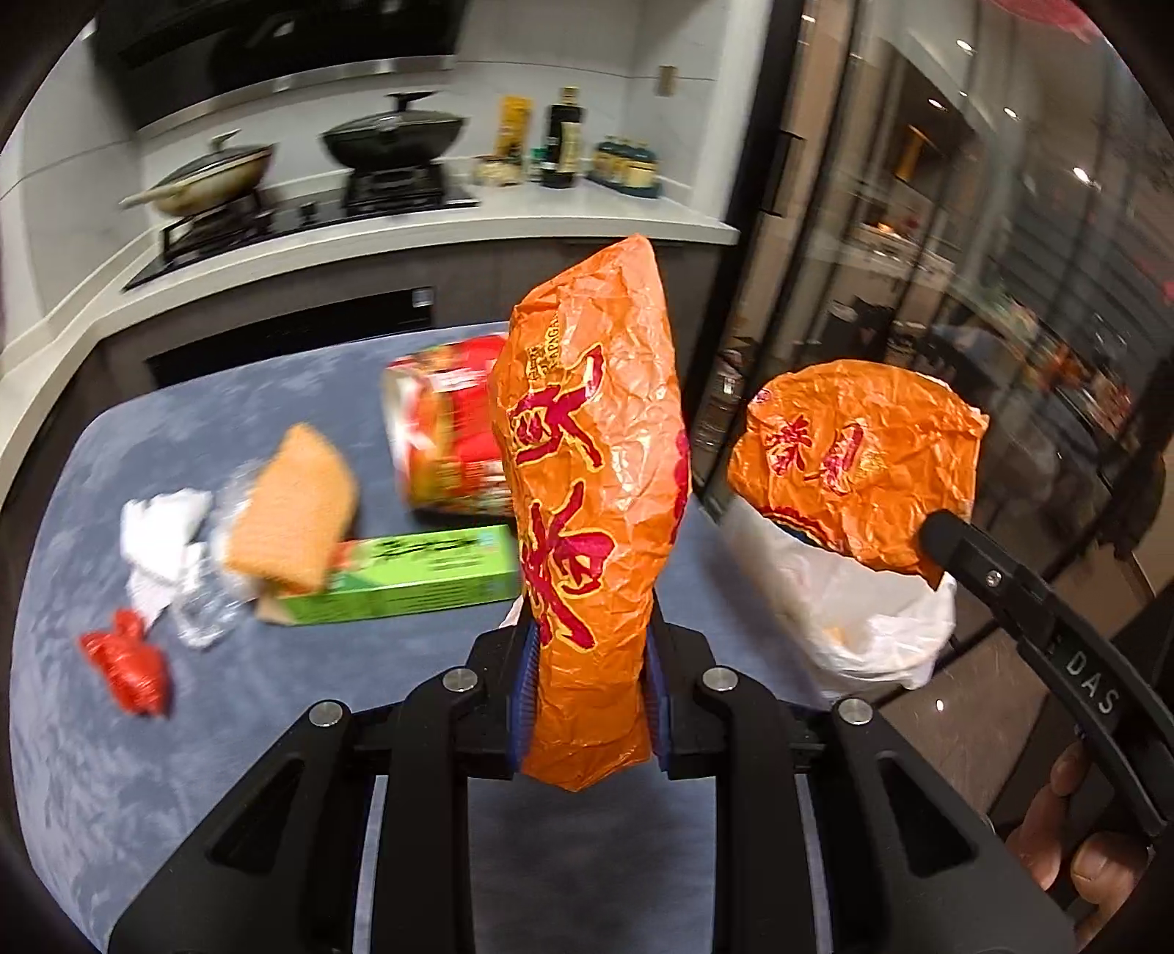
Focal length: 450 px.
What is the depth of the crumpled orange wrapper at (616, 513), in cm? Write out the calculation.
Physical size ≈ 3.8 cm
Endpoints: (516, 519), (685, 509)
Apparent size = √((685 − 516)² + (519 − 509)²) = 169 px
Depth = focal length × physical size ÷ apparent size = 450 × 3.8 ÷ 169 = 10.1 cm
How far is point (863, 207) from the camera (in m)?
0.628
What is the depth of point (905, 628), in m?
0.311
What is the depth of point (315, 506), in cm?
24.2
